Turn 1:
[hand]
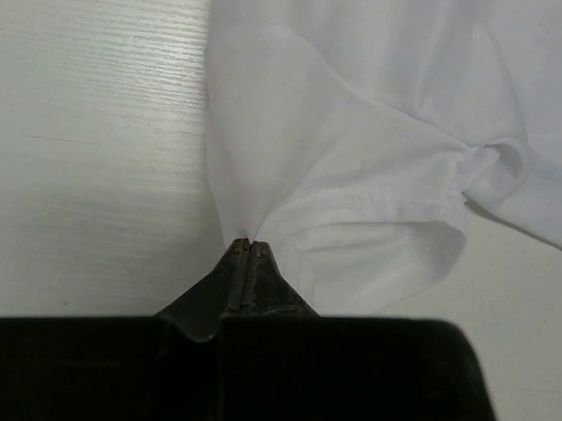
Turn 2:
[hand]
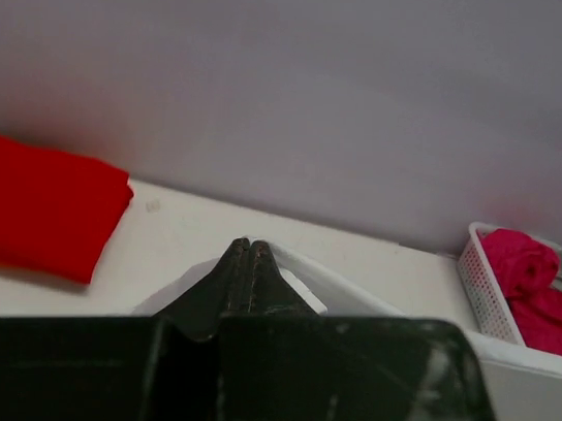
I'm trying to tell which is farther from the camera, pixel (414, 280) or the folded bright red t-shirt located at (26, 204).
pixel (414, 280)
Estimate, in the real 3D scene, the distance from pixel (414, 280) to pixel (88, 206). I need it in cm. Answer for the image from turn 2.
63.0
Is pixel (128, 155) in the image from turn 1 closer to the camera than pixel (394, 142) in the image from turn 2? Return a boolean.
True
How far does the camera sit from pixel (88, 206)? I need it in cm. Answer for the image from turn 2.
60.5
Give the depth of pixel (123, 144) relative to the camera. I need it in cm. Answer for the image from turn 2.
70.1
